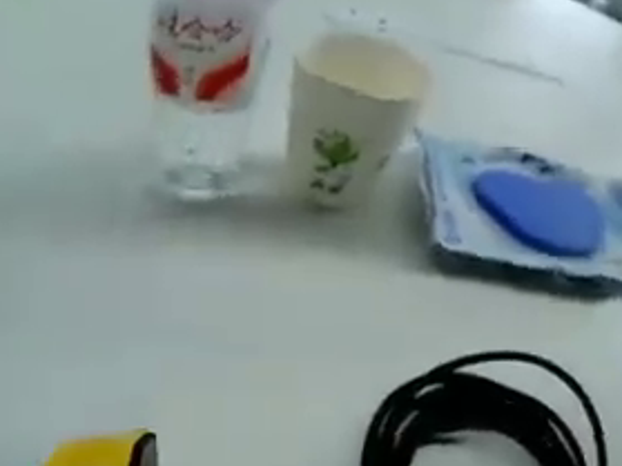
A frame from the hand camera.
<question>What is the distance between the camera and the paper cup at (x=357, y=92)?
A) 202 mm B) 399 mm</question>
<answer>A</answer>
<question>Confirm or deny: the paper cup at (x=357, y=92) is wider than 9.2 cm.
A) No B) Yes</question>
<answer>A</answer>
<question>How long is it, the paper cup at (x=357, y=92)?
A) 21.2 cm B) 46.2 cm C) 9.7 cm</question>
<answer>C</answer>
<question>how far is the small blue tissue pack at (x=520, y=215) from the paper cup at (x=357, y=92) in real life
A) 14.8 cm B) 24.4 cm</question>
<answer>A</answer>
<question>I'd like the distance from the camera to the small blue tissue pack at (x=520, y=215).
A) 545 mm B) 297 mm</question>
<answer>B</answer>
